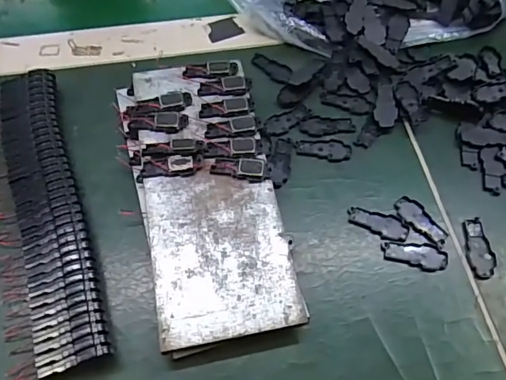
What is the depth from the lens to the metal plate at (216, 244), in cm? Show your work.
Opposite edges: (206, 160), (242, 336)
Physical span parallel to the image plane ≈ 11.4 cm
Span in pixels = √((242 - 206)² + (336 - 160)²) = 180 px
Focal length ≈ 470 px
Distance = focal length · physical span / span in pixels = 470 · 11.4 / 180 = 29.8 cm
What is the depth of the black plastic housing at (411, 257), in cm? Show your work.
Opposite edges: (383, 255), (448, 258)
Physical span parallel to the image plane ≈ 4.0 cm
Span in pixels = √((448 - 383)² + (258 - 255)²) = 65 px
Distance = focal length · physical span / span in pixels = 470 · 4.0 / 65 = 28.9 cm
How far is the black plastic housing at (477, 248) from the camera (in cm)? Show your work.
Opposite edges: (465, 220), (490, 278)
Physical span parallel to the image plane ≈ 3.9 cm
Span in pixels = √((490 - 465)² + (278 - 220)²) = 63 px
Distance = focal length · physical span / span in pixels = 470 · 3.9 / 63 = 29.1 cm
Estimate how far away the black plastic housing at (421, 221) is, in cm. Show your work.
Opposite edges: (396, 200), (445, 240)
Physical span parallel to the image plane ≈ 4.1 cm
Span in pixels = √((445 - 396)² + (240 - 200)²) = 63 px
Distance = focal length · physical span / span in pixels = 470 · 4.1 / 63 = 30.6 cm
